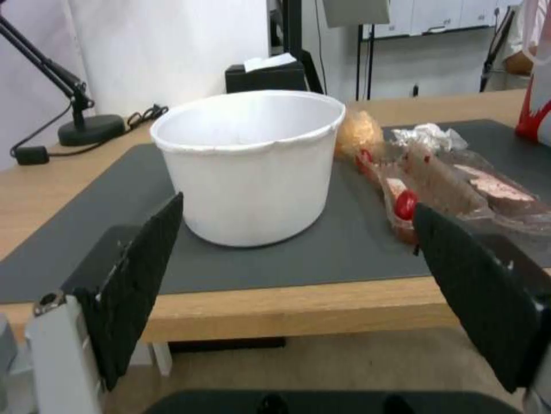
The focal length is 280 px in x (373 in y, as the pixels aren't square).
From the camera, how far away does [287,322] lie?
0.24 metres

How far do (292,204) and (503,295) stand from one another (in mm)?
224

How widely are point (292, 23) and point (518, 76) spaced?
5.176ft

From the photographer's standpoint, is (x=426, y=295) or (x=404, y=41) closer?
(x=426, y=295)

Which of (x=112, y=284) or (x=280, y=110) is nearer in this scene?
(x=112, y=284)

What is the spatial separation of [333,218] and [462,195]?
5.75 inches

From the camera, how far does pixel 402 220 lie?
0.28 meters

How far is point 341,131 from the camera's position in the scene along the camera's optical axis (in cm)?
47.2

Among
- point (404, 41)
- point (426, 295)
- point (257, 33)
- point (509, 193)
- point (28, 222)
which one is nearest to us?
point (426, 295)

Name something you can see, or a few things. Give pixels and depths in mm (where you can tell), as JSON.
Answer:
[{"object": "clear clamshell tray", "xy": [460, 189]}, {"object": "white bowl", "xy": [249, 167], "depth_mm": 262}]

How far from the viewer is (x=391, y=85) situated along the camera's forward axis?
292.2 centimetres

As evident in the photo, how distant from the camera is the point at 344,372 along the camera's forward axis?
1.08 m

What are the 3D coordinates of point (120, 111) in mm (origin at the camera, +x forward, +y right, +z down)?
(898, -505, -237)

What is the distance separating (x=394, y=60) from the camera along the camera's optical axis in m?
2.83

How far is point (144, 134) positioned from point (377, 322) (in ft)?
2.09

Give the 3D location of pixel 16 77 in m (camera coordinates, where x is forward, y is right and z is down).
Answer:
(0.786, -0.740, -0.281)

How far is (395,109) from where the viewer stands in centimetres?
71.5

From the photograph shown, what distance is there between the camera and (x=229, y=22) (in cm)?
81.0
